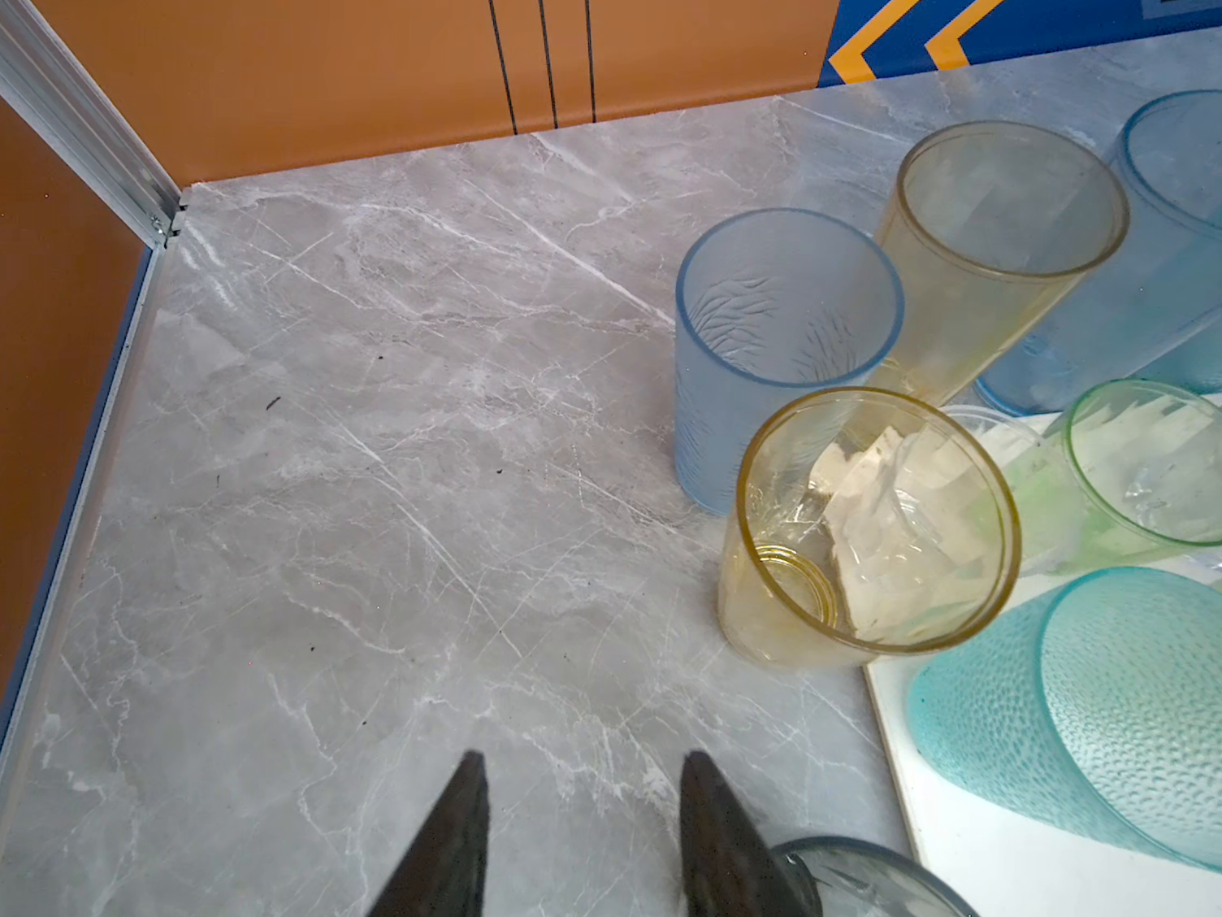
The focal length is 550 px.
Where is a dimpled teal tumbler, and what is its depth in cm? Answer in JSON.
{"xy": [1198, 784], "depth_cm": 18.1}
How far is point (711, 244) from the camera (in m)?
0.23
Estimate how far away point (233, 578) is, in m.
0.33
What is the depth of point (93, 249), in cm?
45.5
